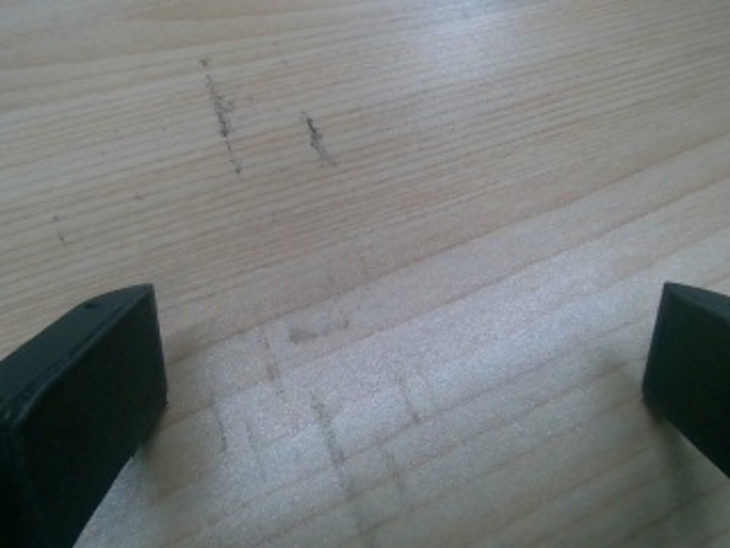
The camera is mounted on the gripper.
What is the true 3D distance from the point at (53, 215) to the point at (432, 231)? [inches]
Answer: Close to 3.5 inches.
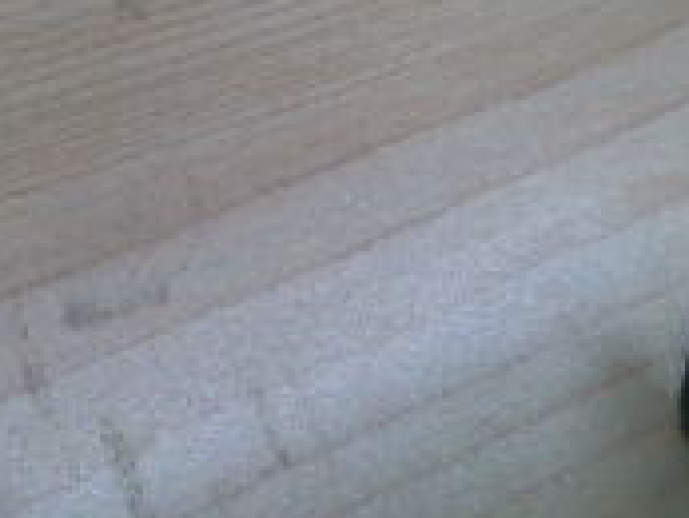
What is the true 3D distance from the point at (651, 121) to the point at (463, 428)? [inches]
Answer: Close to 2.0 inches.
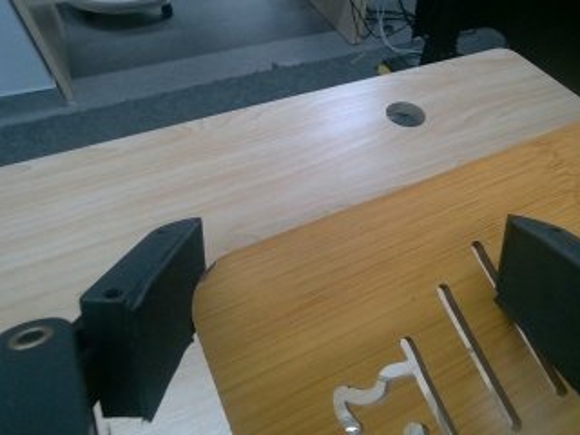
What is the true 3D distance from the point at (345, 116) to the point at (428, 158)? [inches]
Answer: Close to 4.5 inches.
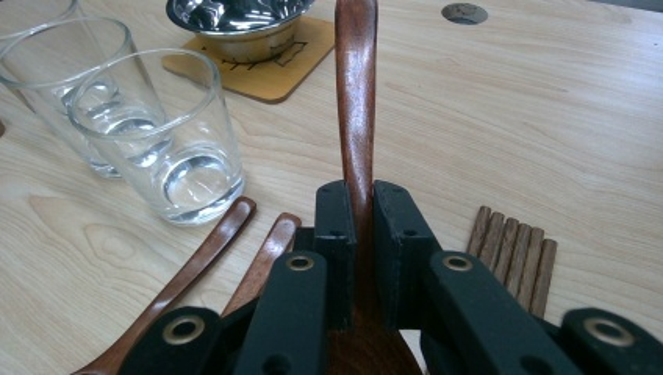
What is the true 3D distance from the point at (232, 263) to the point at (491, 35)? [inches]
Answer: Close to 13.0 inches.
